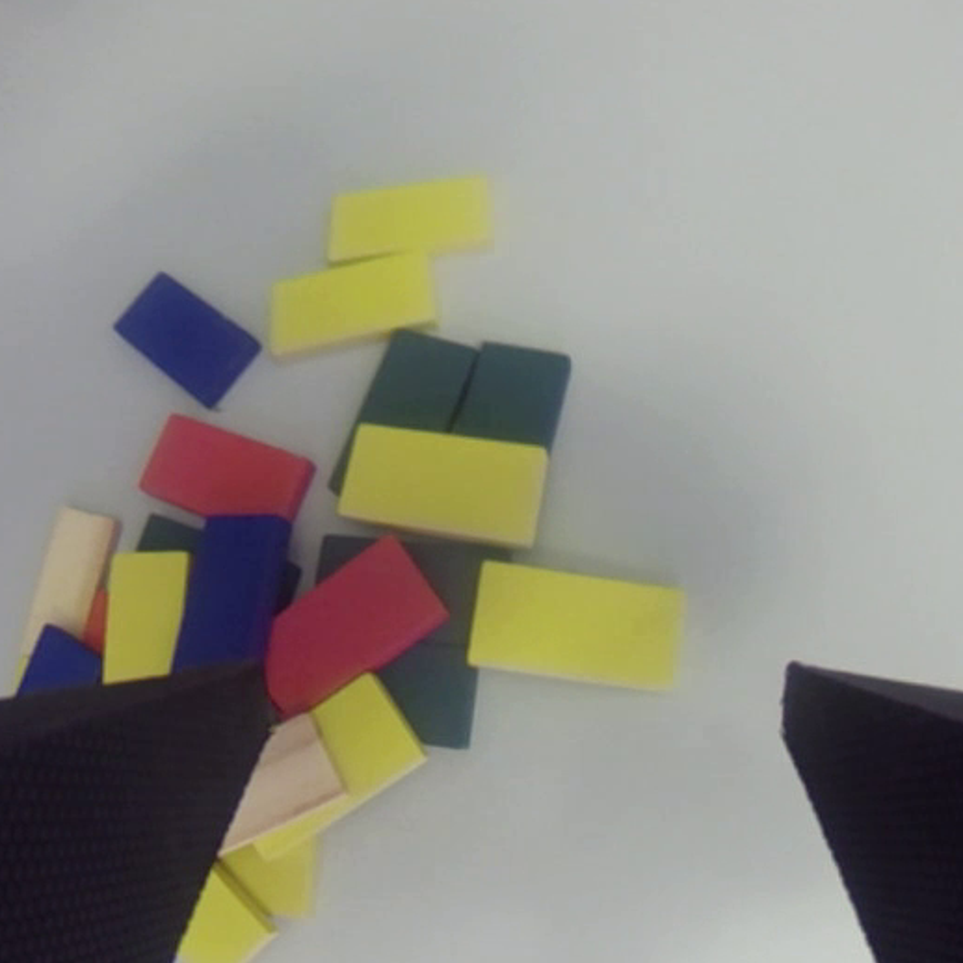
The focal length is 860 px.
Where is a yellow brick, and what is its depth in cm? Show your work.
Position in the image: (580, 627)
Edges: (475, 612), (680, 641)
Span in pixels = sqrt((680 - 475)**2 + (641 - 612)**2) = 207 px
Real span ~ 4.1 cm
Distance = focal length * real span / span in pixels = 860 * 4.1 / 207 = 17.0 cm
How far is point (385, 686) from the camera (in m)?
0.170
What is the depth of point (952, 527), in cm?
17.3
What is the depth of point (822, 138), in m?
0.210
